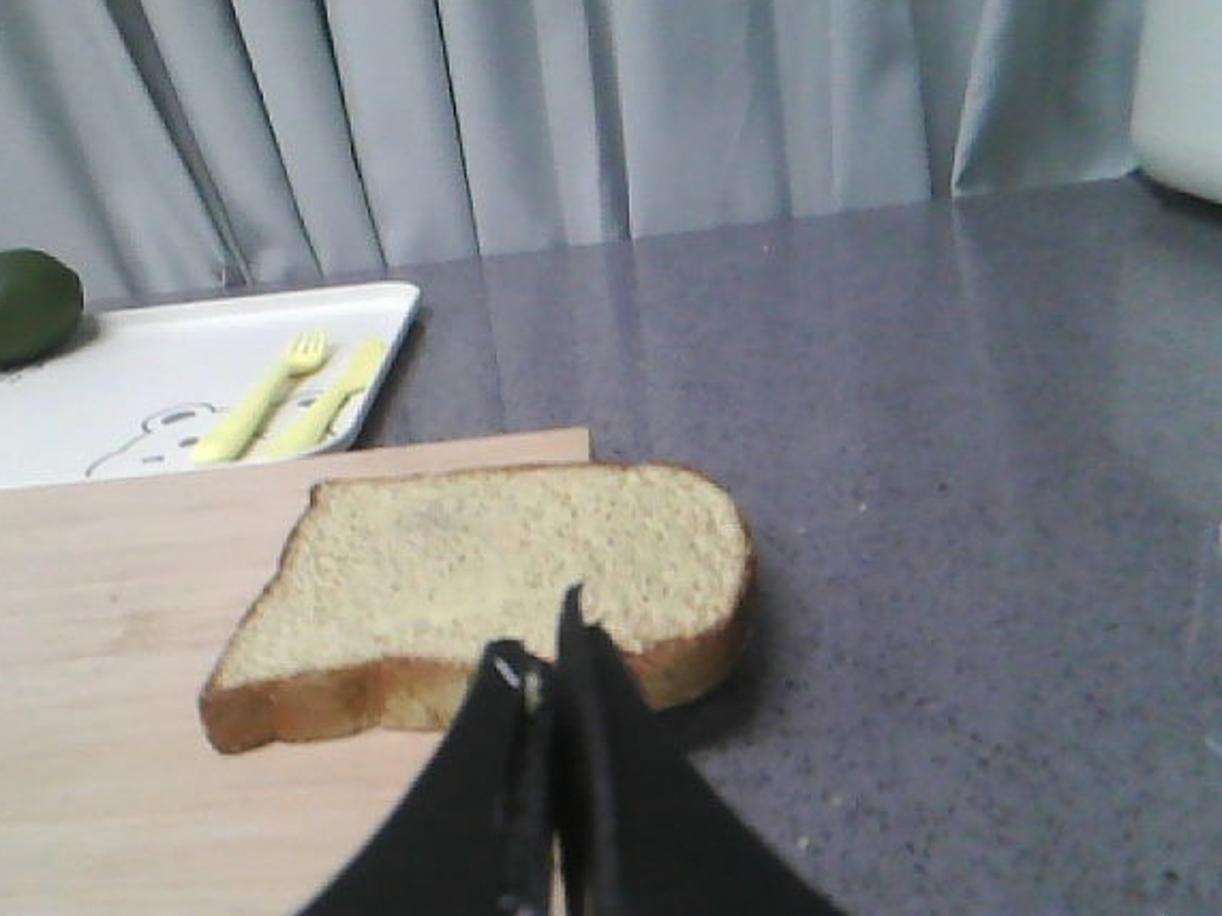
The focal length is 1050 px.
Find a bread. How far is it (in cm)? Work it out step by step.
Position in the image: (405, 570)
Endpoints: (240, 621), (751, 567)
Size in pixels = √((751 - 240)² + (621 - 567)²) = 514 px
Real size ≈ 14.1 cm
Distance from the camera = focal length × real size / size in pixels = 1050 × 14.1 / 514 = 28.8 cm
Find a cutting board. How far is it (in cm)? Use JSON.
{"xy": [50, 814], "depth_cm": 25.6}
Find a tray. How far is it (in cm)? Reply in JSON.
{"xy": [116, 407], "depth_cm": 56.3}
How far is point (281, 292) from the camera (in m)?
0.760
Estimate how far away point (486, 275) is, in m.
0.731
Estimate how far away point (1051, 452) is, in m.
0.387
